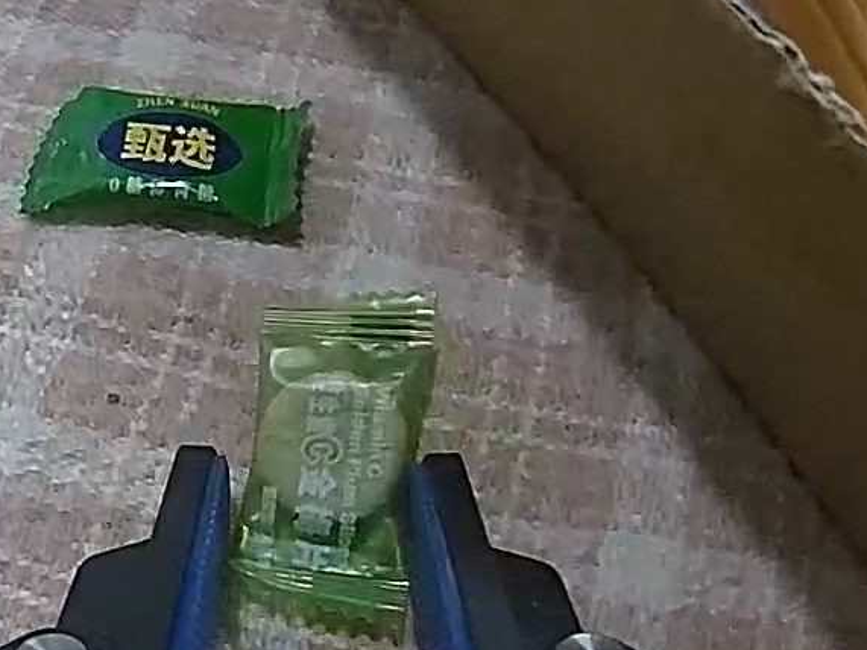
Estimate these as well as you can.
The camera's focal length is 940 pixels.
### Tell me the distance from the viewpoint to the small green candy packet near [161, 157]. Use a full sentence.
The camera sees the small green candy packet near [161, 157] at a depth of 14.9 cm.

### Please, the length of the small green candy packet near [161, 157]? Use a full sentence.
The overall length of the small green candy packet near [161, 157] works out to 4.4 cm.

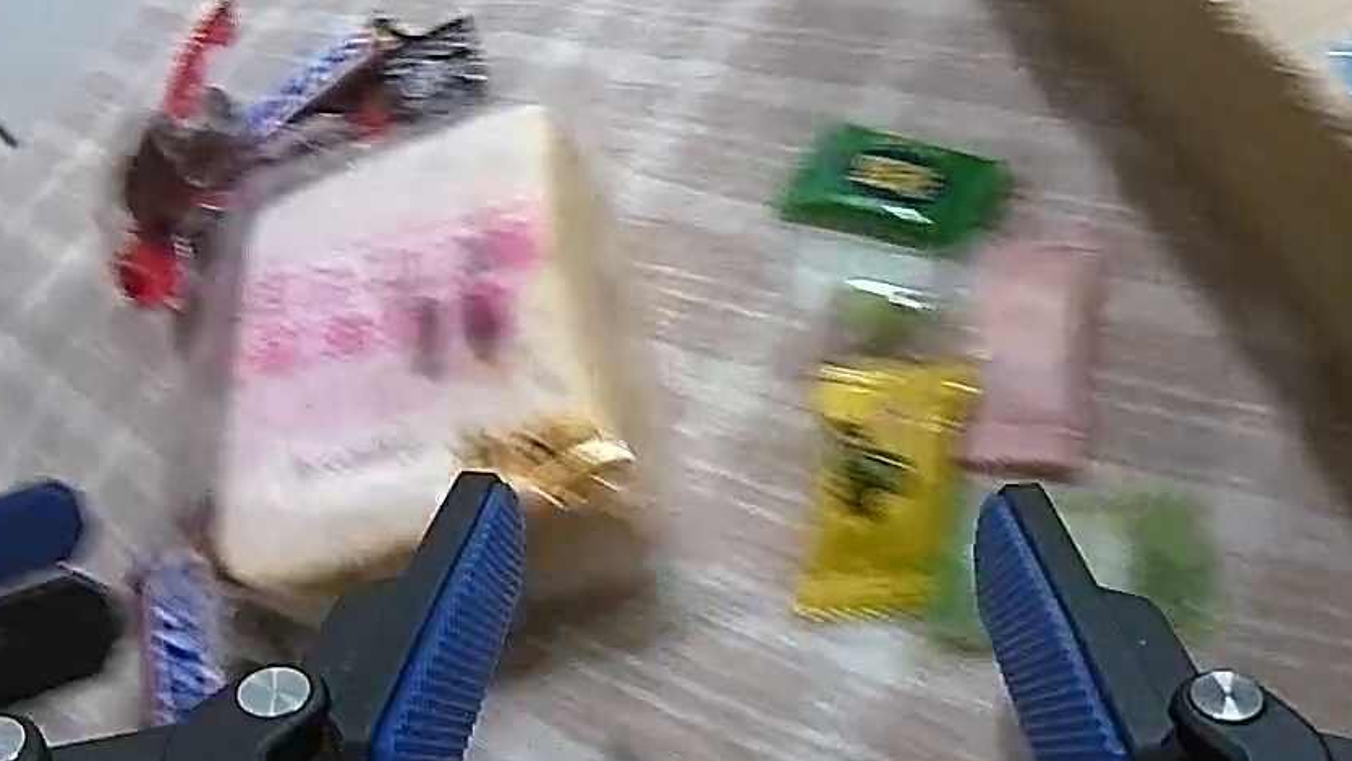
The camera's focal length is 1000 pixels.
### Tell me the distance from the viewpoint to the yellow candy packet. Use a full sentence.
The camera sees the yellow candy packet at a depth of 16.8 cm.

